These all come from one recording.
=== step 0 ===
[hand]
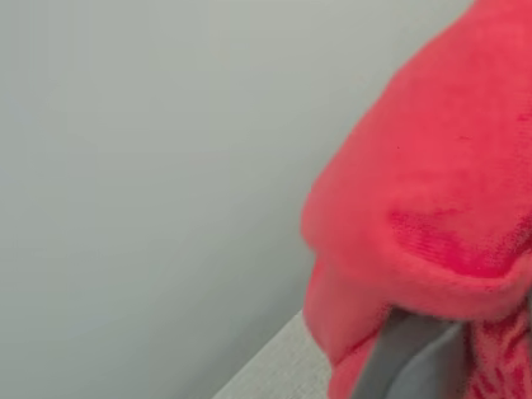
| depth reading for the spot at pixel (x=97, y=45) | 46.2cm |
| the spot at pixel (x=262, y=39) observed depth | 50.3cm |
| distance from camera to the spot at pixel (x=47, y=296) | 55.1cm |
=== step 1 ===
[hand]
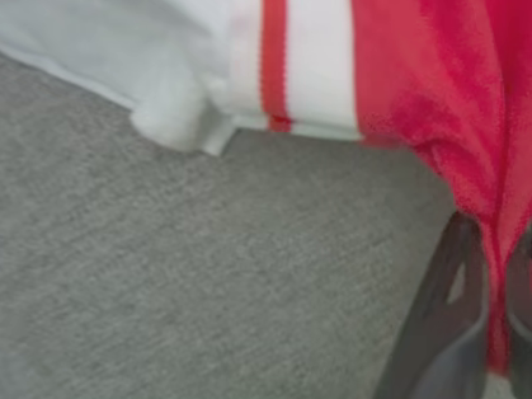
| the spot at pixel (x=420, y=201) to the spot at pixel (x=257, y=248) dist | 3.4cm |
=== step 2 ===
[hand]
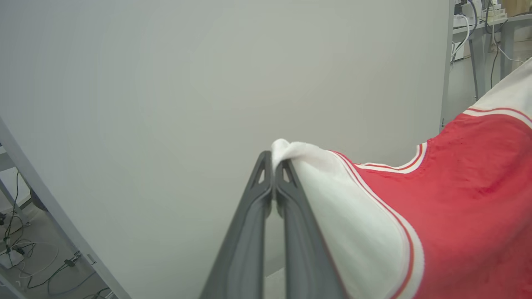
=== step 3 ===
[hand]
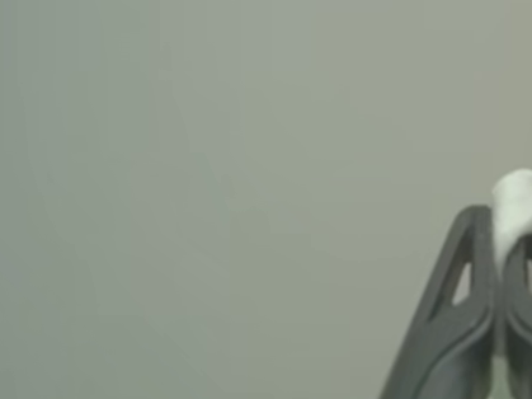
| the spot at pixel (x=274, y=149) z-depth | 35.8cm |
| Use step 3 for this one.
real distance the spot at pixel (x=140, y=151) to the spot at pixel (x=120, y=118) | 2.0cm |
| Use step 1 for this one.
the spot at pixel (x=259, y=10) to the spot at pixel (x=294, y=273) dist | 5.1cm |
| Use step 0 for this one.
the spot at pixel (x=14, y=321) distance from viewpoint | 55.2cm |
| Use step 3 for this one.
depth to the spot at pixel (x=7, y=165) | 38.9cm |
